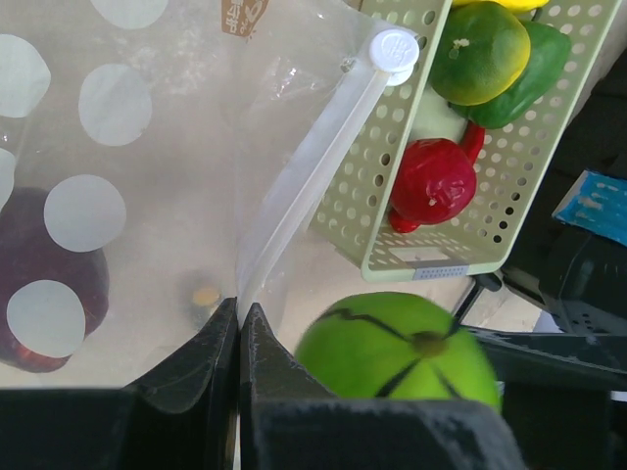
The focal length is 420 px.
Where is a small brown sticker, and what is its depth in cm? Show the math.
Pixel: (236, 24)
Opposite edges: (222, 18), (260, 18)
Size in pixels = 260 - 222 = 38 px
Physical size ≈ 2.4 cm
Distance = focal length * physical size / size in pixels = 420 * 2.4 / 38 = 26.5 cm
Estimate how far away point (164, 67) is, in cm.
25.6
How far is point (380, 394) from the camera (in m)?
0.137
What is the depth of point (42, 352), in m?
0.280
